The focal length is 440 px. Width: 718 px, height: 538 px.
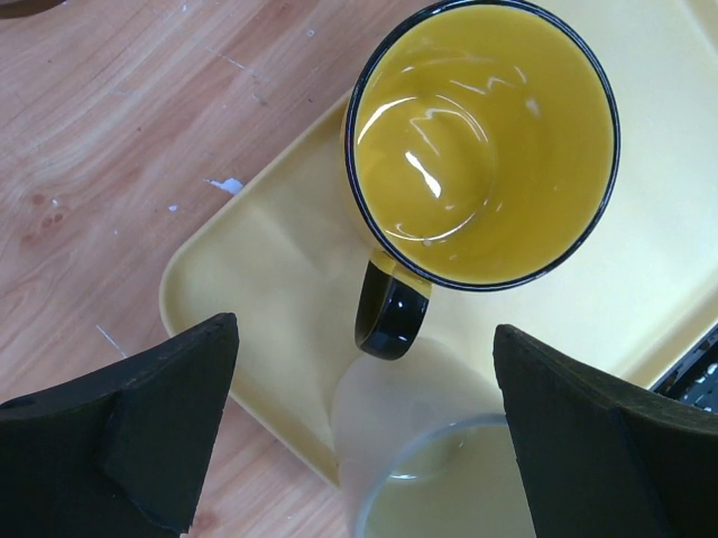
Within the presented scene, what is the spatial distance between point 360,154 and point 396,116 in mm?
25

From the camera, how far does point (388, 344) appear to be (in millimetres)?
150

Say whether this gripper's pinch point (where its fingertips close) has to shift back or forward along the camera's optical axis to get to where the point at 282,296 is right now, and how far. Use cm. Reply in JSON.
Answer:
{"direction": "forward", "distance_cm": 6.5}

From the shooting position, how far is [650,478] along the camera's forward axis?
0.066m

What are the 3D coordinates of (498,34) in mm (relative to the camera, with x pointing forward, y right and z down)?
(139, 42, -76)

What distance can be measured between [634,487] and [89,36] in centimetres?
24.6

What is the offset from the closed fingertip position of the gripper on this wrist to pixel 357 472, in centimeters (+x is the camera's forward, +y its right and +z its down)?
(0.3, -0.2, 5.1)

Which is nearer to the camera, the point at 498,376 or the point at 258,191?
the point at 498,376

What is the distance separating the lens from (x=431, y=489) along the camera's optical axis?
22.0cm

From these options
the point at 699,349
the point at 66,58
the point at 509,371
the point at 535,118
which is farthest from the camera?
the point at 699,349

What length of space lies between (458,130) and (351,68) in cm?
5.9

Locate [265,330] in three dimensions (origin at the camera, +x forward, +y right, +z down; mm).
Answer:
(215, -49, 28)

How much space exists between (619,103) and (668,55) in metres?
0.036

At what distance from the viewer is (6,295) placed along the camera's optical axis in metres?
0.198

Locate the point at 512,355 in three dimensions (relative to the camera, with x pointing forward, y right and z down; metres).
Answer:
(0.128, 0.043, 0.024)

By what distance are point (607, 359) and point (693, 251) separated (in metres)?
0.078

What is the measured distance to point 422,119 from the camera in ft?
0.687

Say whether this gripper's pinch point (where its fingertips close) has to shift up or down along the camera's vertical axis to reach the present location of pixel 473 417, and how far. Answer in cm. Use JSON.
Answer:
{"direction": "down", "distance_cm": 2.7}

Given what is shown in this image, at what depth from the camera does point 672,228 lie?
9.44 inches

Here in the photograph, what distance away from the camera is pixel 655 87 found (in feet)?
0.746

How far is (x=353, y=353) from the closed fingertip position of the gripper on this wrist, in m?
0.078

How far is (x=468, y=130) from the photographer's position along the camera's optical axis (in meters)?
0.211

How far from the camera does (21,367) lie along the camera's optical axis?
0.203 m

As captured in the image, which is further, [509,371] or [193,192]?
[193,192]

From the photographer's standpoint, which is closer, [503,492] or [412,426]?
[412,426]

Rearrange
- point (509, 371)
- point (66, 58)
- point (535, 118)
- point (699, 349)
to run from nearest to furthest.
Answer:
point (509, 371)
point (535, 118)
point (66, 58)
point (699, 349)

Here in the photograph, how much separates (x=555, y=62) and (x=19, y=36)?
0.217 meters
